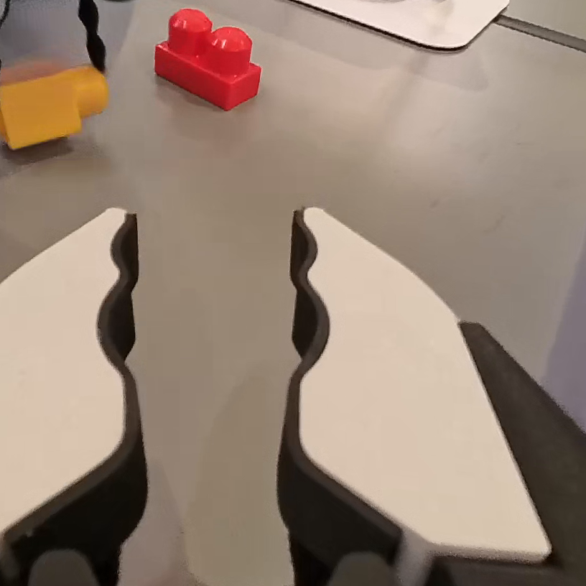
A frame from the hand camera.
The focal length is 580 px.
Need the closer of the grey table at (424, 166) and pixel (64, 332) to the camera. Reply in plain English.
Comparing how far the grey table at (424, 166) and pixel (64, 332) are from the camera, the nearer is pixel (64, 332).
how far away is pixel (396, 357) from the camera in this shot
Reply in plain English.
The range from the camera to pixel (396, 357) is 8.9 centimeters.
Is pixel (398, 6) further back in the scene than the yellow block at (47, 106)? Write 1 for yes and 0 for no.
1
